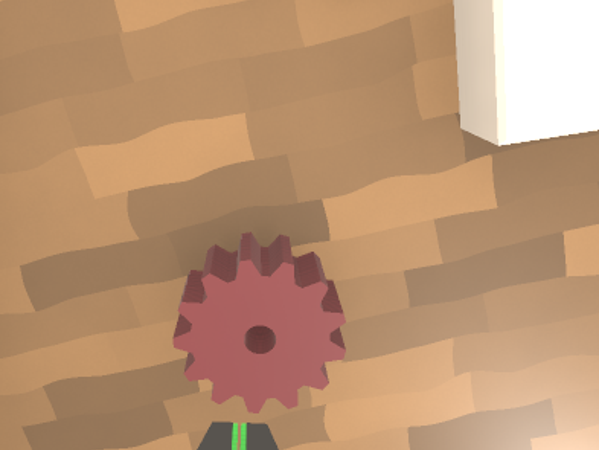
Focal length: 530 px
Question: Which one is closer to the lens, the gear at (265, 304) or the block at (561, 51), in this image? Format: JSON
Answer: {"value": "block"}

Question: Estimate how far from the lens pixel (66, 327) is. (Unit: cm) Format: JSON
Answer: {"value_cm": 16.8}

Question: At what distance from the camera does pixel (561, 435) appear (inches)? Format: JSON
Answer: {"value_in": 7.7}

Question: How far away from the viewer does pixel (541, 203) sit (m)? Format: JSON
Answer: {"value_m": 0.166}

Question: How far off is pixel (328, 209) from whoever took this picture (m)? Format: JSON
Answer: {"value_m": 0.161}

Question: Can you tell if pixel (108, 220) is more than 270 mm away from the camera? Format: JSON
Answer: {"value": false}

